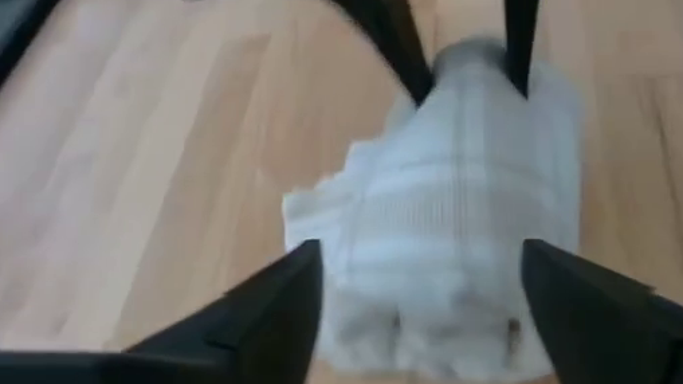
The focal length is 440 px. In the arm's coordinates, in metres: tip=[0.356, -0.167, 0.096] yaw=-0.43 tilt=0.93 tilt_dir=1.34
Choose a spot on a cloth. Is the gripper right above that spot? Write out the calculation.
Cloth: at (460, 185)
Where the gripper would land: (449, 321)
Gap right in the picture ≈ 0.010 m
Gap up in the picture ≈ 0.041 m
Picture right, in the arm's axes = (cos(yaw), sin(yaw)) = (cos(-0.43), sin(-0.43)) = (0.909, -0.417)
Picture up, in the arm's axes = (-sin(yaw), cos(yaw)) = (0.417, 0.909)
Move = gap right * picture right + gap up * picture up = 0.010 * (0.909, -0.417) + 0.041 * (0.417, 0.909) = (0.026, 0.033) m
Goal = tip + move = (0.356, -0.167) + (0.026, 0.033) = (0.382, -0.134) m
Length of the move = sqrt(0.026^2 + 0.033^2) = 0.042 m
Lined up (within 0.02 m)? 0.042 >= 0.02, so no
